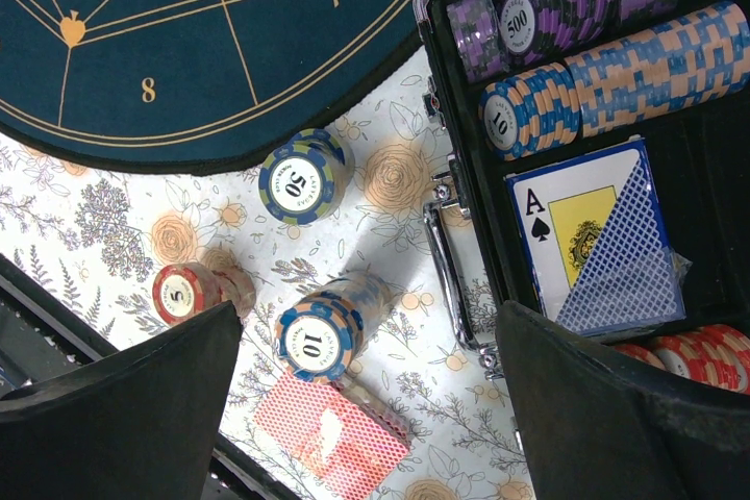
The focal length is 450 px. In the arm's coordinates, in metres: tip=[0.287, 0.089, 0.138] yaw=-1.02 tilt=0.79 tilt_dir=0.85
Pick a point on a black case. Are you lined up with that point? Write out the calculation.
Black case: pixel (724, 146)
Where the gripper would land if lowered vertically: (429, 258)
Offset right in the picture ≈ 0.143 m
Offset up in the picture ≈ 0.060 m
Picture right, in the arm's axes = (cos(yaw), sin(yaw)) = (cos(-1.02), sin(-1.02)) = (0.523, -0.852)
Picture up, in the arm's axes = (-sin(yaw), cos(yaw)) = (0.852, 0.523)
Move = offset right × picture right + offset up × picture up = 0.143 × (0.523, -0.852) + 0.060 × (0.852, 0.523) = (0.126, -0.090) m
Target = tip + move = (0.287, 0.089) + (0.126, -0.090) = (0.413, -0.001) m
Length of the move = √(0.126² + (-0.090)²) = 0.155 m
Lined up (within 0.02 m)? 0.155 ≥ 0.02, so no
